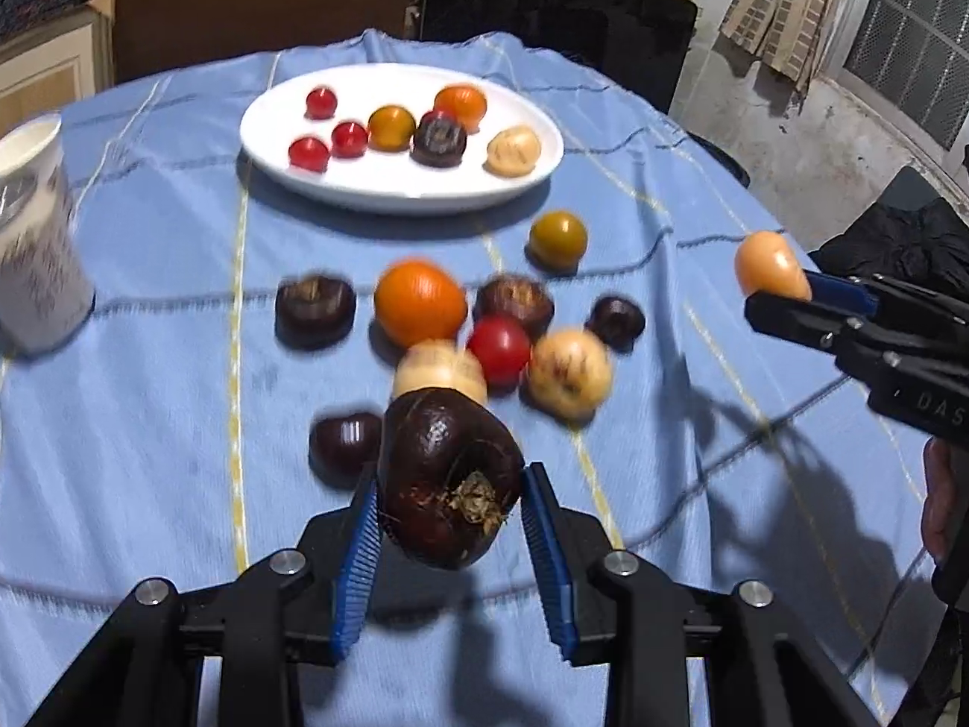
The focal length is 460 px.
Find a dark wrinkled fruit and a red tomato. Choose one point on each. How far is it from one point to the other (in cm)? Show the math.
Dark wrinkled fruit: at (449, 470), depth ≈ 10.4 cm
Red tomato: at (498, 341), depth ≈ 20.7 cm
Gap across the image ≈ 4.1 cm
Depth gap = 20.7 − 10.4 = 10.3 cm
Distance = √(gap across the image² + depth gap²) = √(4.1² + 10.3²) = 11.1 cm
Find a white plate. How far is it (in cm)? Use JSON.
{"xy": [390, 83], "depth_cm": 39.2}
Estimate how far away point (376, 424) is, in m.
0.18
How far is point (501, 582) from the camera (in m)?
0.17
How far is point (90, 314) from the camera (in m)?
0.21
